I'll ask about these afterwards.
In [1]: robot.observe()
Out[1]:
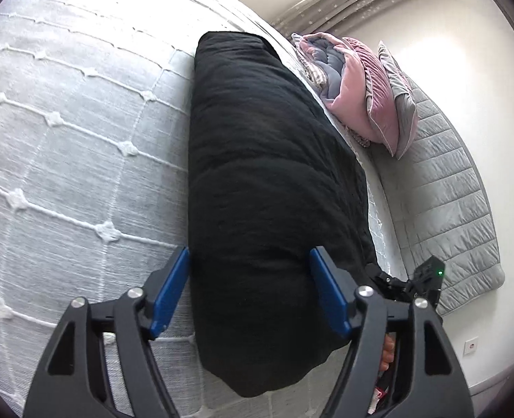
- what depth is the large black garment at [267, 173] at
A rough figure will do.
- 127 millimetres
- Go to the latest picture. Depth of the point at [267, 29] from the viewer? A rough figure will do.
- 847 millimetres
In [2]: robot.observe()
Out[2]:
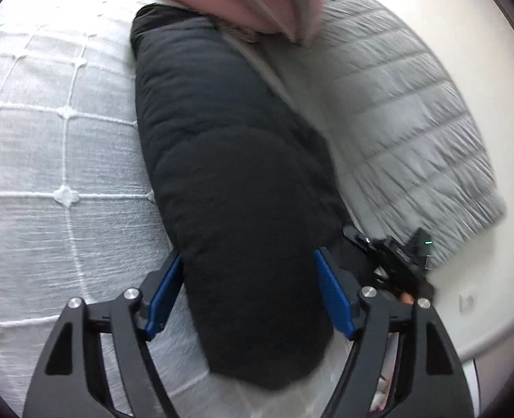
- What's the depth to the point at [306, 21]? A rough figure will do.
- 501 millimetres
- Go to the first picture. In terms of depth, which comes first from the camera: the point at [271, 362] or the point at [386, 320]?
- the point at [386, 320]
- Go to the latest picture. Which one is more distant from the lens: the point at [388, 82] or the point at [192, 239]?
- the point at [388, 82]
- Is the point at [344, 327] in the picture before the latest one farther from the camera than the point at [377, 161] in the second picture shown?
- no
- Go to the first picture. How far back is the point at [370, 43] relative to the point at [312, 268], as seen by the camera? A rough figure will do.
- 1347 millimetres
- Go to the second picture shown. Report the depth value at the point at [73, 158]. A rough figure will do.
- 92 millimetres
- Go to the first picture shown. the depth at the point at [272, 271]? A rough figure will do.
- 109 millimetres
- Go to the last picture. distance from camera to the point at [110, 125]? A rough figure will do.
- 121 millimetres
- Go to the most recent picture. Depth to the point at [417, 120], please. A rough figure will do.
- 512 millimetres
